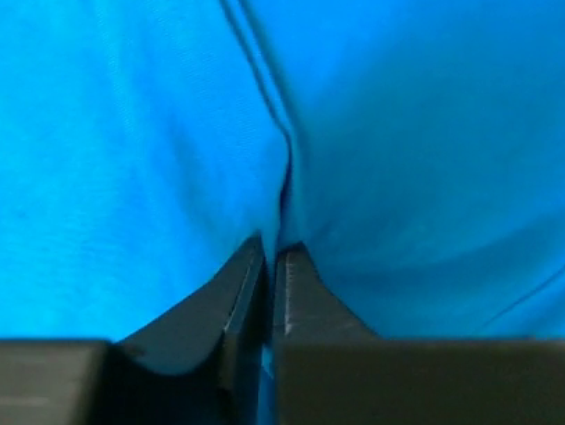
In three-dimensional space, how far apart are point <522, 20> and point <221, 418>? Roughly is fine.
0.11 m

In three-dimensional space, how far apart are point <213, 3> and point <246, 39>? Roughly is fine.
0.01 m

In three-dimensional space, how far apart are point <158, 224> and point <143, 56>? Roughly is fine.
0.04 m

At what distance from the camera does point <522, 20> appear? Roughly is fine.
0.12 m

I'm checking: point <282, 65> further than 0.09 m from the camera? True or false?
True

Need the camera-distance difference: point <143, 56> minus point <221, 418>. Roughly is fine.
0.06 m

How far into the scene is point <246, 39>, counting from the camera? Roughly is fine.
0.13 m

